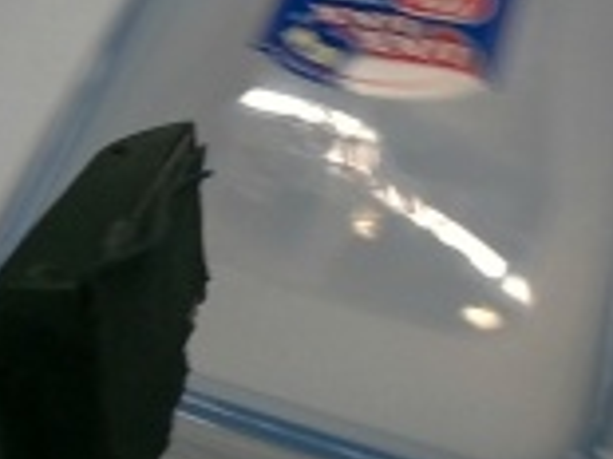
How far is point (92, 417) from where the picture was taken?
80 mm

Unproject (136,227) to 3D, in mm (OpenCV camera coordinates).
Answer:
(-16, 0, 85)

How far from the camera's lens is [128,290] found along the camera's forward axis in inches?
3.24

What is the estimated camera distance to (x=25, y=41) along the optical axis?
295 mm

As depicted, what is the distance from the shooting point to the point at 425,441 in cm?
19.7

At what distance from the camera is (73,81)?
28.2cm

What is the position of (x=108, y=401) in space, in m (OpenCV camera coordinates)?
(-0.017, 0.015, 0.080)

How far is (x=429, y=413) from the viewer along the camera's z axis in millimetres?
199

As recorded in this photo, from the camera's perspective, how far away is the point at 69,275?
0.077 m

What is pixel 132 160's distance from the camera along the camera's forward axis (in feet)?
0.320

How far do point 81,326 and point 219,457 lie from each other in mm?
149

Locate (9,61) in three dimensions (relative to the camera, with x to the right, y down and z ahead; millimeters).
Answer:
(-99, -57, 292)

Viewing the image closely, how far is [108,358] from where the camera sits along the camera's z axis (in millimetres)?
79
